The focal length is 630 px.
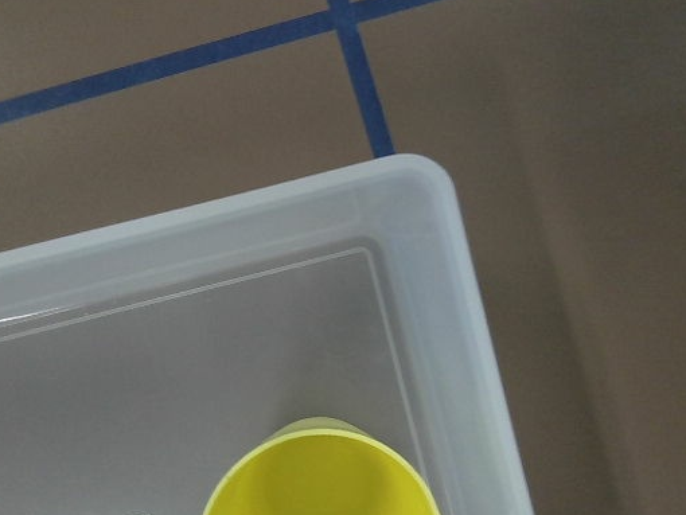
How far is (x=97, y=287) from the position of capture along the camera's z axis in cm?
26.4

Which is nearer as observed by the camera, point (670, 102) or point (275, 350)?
point (275, 350)

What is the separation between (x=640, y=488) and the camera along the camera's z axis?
0.918 ft

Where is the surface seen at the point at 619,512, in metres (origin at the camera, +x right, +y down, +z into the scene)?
(0.122, 0.113, 0.278)

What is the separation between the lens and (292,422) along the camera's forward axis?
273 millimetres

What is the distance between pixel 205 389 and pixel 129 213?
0.09 meters

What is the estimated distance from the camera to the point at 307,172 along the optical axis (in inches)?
11.24

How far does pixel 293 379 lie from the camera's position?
10.85 inches

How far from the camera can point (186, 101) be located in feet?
0.94

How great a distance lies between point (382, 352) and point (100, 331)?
0.411 feet

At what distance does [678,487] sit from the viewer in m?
0.28

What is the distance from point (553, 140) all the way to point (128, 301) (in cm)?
20.6

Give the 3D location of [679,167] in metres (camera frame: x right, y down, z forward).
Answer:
(0.156, -0.042, 0.294)

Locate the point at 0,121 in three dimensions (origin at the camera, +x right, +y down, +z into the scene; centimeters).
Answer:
(-15.5, -6.2, 28.0)

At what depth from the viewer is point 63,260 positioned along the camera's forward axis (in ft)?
0.61

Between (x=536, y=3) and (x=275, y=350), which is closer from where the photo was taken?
(x=275, y=350)

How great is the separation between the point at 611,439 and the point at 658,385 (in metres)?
0.03

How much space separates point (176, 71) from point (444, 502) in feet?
0.75

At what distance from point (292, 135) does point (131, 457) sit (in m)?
0.16

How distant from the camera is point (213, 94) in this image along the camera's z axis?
286 millimetres
